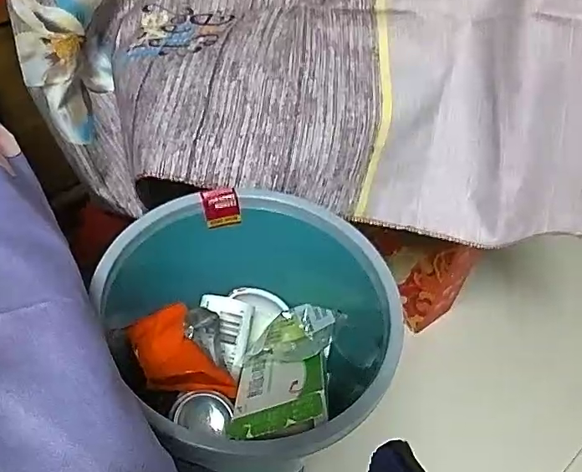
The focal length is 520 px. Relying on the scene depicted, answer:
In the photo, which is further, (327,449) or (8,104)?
(327,449)

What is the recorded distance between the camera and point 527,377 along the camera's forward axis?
860mm

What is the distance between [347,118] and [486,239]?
0.192 meters

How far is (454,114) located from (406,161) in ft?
0.259

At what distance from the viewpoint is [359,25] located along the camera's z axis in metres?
0.523

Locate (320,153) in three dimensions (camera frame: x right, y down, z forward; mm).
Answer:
(29, -75, 469)

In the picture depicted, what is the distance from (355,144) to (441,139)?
112mm

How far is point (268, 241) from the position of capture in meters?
0.469

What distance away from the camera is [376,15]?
0.512 metres

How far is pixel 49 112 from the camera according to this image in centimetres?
60.1

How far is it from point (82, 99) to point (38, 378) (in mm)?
482

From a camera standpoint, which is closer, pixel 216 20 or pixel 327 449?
pixel 216 20

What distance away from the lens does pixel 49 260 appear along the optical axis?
0.305m

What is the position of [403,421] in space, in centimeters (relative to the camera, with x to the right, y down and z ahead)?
(19.1, 28.5, 77.4)

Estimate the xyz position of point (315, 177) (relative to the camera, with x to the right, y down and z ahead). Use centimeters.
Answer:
(2.4, -5.4, 47.3)

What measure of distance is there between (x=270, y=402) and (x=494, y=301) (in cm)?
74.8

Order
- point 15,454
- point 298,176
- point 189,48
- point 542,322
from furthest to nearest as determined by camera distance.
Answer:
point 542,322, point 189,48, point 298,176, point 15,454

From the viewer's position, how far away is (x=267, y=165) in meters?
0.460

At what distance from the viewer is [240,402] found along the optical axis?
1.236ft

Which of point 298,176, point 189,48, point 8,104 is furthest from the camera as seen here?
point 8,104

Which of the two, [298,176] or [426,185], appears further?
[426,185]

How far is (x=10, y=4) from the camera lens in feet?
1.776

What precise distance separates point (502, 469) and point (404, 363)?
25.2 cm
